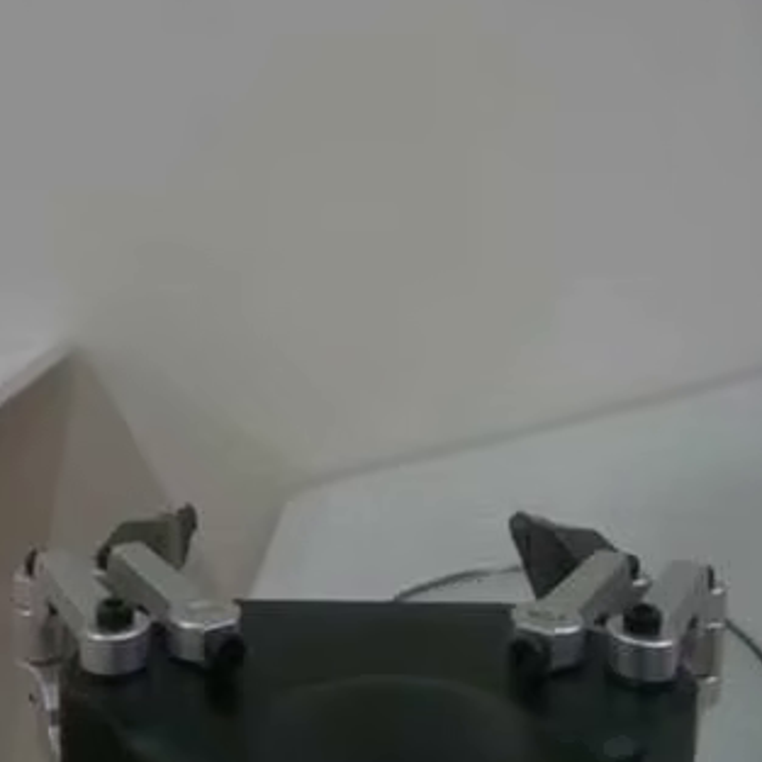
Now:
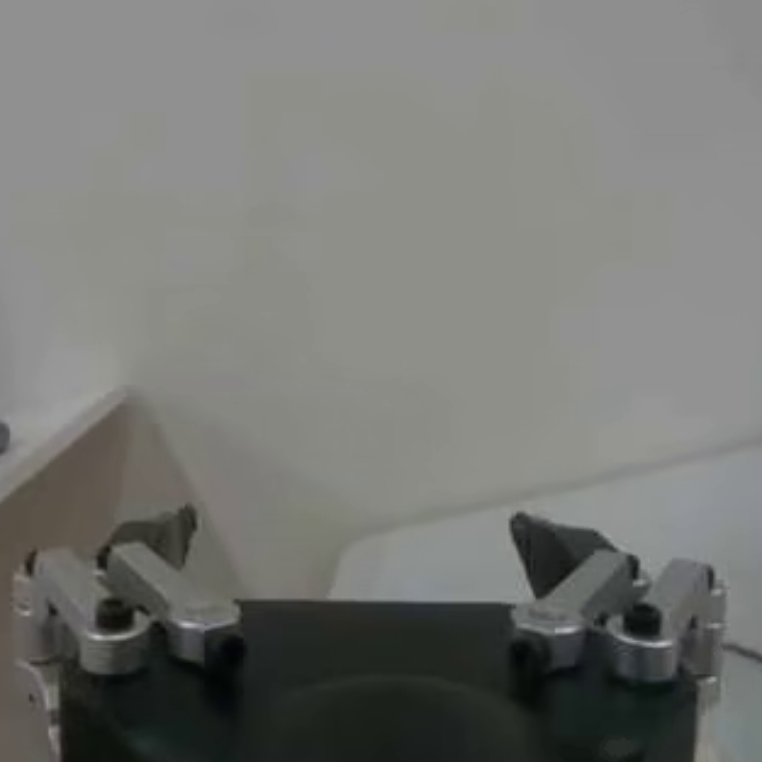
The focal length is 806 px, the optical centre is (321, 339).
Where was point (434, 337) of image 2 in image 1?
[373, 291]
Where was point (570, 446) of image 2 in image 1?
[505, 398]
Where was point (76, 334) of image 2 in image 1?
[16, 289]
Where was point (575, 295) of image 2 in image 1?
[511, 250]
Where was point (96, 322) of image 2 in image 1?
[36, 276]
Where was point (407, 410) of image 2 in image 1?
[347, 363]
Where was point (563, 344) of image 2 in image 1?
[499, 298]
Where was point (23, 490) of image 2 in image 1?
out of view
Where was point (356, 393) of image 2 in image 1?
[297, 346]
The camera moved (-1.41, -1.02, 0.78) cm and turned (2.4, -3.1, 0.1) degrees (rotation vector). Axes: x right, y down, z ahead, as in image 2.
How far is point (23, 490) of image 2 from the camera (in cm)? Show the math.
Match in image 1: out of view, so can't triangulate
Depth ≈ 81.7 cm
